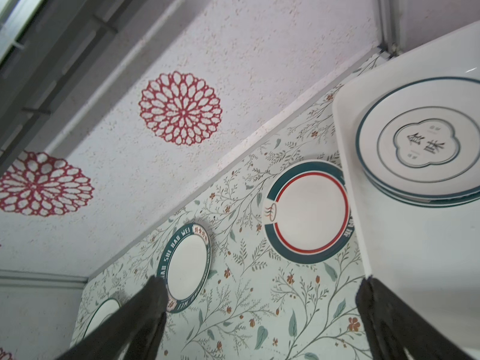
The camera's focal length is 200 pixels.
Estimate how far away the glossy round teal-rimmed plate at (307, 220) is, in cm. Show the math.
Physical size ≈ 18.3 cm
Edges: (295, 164), (316, 263)
Apparent size = √((316 - 295)² + (263 - 164)²) = 101 px
Depth = focal length × physical size / apparent size = 200 × 18.3 / 101 = 36.2 cm
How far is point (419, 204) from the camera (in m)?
0.274
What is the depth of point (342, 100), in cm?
36.3
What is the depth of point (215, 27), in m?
0.367
